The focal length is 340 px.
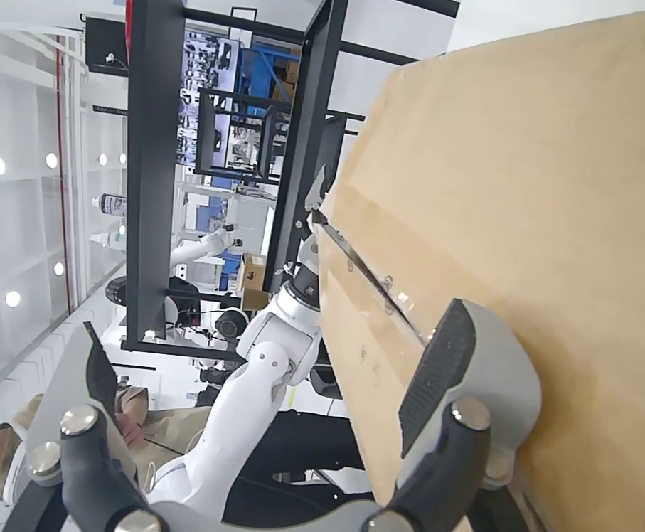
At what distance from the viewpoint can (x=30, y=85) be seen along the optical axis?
3.90 meters

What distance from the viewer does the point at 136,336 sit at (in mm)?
696

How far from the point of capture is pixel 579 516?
0.08 meters

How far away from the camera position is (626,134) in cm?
9.5

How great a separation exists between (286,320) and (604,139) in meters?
0.37

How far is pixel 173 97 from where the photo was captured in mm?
778

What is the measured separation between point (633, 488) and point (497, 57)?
0.15 m

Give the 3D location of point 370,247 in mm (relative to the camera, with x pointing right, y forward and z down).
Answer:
(28, 210, -8)

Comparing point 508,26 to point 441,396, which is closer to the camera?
point 441,396

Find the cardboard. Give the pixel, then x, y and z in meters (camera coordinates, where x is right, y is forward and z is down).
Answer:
(546, 233), at (0.065, 0.105, -0.008)

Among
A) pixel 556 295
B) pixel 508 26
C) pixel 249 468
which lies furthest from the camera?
pixel 249 468

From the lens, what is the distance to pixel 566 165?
0.11 m

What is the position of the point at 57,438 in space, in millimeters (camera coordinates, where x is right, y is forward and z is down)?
(-61, 70, 40)

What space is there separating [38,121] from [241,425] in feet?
17.95

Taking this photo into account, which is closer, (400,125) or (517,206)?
(517,206)

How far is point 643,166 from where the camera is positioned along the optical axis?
0.291ft

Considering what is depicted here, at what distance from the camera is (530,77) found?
0.13 meters

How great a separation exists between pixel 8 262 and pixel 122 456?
5319mm
